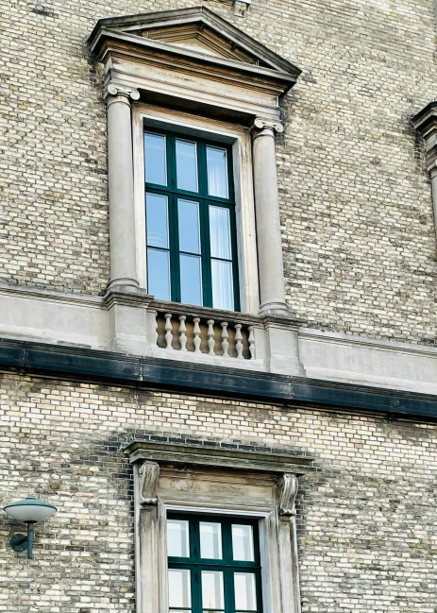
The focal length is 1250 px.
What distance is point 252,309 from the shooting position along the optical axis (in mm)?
14898

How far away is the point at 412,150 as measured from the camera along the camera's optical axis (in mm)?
17000

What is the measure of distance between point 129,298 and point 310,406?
251 centimetres

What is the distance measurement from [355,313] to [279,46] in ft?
12.4

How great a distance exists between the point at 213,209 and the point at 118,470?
381cm

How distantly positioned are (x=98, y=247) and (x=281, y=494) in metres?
3.44

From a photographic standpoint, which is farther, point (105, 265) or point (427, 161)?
point (427, 161)

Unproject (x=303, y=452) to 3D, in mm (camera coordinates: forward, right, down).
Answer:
(14281, 969, 1669)

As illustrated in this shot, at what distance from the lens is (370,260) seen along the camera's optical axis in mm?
15929

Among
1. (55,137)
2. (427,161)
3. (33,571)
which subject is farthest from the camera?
(427,161)

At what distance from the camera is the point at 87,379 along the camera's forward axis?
13296 millimetres

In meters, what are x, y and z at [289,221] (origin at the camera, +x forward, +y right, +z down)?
(15.52, 0.88, -1.06)

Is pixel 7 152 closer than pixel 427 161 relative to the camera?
Yes

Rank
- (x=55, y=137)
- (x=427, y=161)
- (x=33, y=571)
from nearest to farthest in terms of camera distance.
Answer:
1. (x=33, y=571)
2. (x=55, y=137)
3. (x=427, y=161)

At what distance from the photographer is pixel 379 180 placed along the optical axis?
1652 centimetres

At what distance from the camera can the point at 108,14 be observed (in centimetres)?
1539

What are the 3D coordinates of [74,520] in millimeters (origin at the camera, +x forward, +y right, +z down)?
(12699, -1467, 2176)

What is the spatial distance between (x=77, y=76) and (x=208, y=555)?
585 centimetres

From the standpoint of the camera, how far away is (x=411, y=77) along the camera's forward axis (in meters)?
17.5

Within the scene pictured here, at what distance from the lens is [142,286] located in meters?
14.3

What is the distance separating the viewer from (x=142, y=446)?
516 inches

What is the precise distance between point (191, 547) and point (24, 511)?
2223 mm

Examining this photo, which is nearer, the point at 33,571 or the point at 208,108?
the point at 33,571
